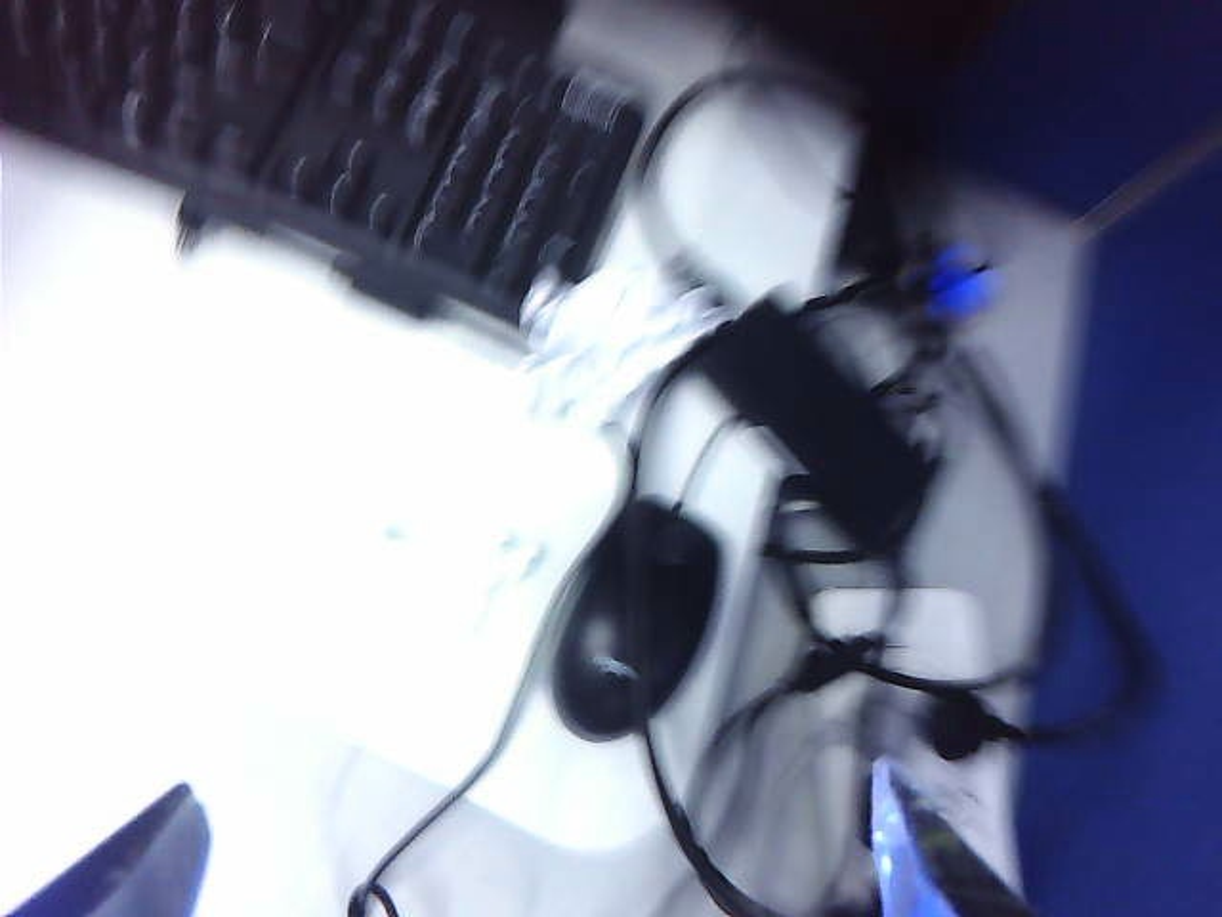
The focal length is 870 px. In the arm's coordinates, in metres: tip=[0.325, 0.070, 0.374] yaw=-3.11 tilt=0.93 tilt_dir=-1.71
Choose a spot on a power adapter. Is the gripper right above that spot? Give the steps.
Power adapter: pixel (820, 409)
Spot straight below the gripper: (443, 783)
Offset right in the image ~ 0.168 m
Offset up in the image ~ 0.180 m
Image right, in the arm's axes = (cos(yaw), sin(yaw)) = (cos(-3.11), sin(-3.11)) = (-1.000, -0.032)
Image up, in the arm's axes = (-sin(yaw), cos(yaw)) = (0.032, -1.000)
Move = offset right * image right + offset up * image up = 0.168 * (-1.000, -0.032) + 0.180 * (0.032, -1.000) = (-0.162, -0.185) m
Target = tip + move = (0.325, 0.070) + (-0.162, -0.185) = (0.163, -0.115) m
Length of the move = sqrt((-0.162)**2 + (-0.185)**2) = 0.246 m
Lined up (within 0.02 m)? 0.246 >= 0.02, so no
